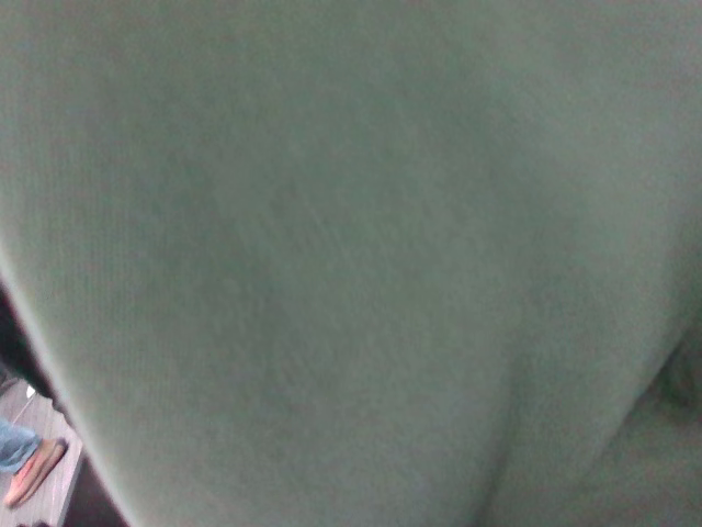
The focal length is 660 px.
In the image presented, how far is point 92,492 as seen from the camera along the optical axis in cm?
63.6

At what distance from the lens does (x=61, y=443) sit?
277.2cm

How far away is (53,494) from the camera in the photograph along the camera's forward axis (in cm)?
249.7

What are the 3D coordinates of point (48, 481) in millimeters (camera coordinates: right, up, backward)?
(-1184, -823, -2577)

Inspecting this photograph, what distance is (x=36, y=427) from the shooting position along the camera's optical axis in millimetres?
3081

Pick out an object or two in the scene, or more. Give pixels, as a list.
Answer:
- shirt (351,243)

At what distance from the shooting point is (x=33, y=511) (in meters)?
2.51

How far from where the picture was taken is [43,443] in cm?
289.5

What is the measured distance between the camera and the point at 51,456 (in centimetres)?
272.4

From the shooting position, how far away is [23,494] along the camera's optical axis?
8.447 ft
